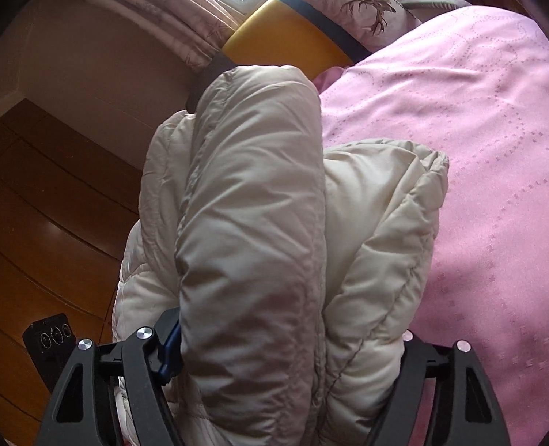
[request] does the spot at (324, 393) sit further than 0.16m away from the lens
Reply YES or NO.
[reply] NO.
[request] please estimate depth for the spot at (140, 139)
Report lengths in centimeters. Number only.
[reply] 144.5
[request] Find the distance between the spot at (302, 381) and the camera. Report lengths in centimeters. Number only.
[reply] 6.2
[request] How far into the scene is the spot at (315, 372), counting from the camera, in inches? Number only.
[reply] 2.6
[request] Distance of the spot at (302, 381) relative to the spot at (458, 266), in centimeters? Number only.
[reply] 10.3
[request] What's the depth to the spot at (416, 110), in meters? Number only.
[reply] 0.185
